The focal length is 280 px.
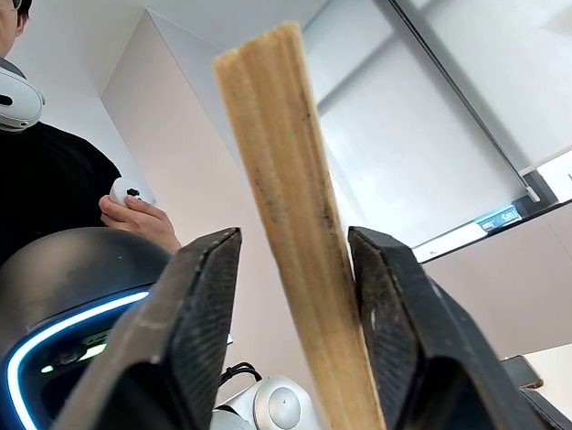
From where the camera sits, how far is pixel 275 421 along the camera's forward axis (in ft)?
0.941

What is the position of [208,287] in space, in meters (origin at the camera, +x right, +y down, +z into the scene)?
(-0.019, 0.018, 0.067)

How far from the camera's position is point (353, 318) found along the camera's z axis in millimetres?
90

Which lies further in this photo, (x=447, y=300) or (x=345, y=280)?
(x=345, y=280)

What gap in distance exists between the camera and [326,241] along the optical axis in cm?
8.9

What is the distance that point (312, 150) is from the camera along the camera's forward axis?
86 mm

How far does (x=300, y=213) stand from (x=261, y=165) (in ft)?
0.064

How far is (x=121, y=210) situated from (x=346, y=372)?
0.410 m

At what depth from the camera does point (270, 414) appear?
288 mm

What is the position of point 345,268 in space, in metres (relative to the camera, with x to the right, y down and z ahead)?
(0.020, 0.017, 0.089)

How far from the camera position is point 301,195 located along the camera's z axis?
0.088 meters

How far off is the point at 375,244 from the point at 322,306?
2.9 cm

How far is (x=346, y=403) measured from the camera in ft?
0.328

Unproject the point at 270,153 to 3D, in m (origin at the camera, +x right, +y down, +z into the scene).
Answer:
(-0.005, -0.019, 0.088)

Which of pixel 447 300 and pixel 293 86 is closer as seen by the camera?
pixel 447 300

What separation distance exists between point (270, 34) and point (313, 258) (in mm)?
68

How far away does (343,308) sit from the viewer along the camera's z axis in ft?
0.295

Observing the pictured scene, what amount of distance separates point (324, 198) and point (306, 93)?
0.032 metres

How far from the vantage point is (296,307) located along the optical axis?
0.312ft

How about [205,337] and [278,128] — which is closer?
[205,337]
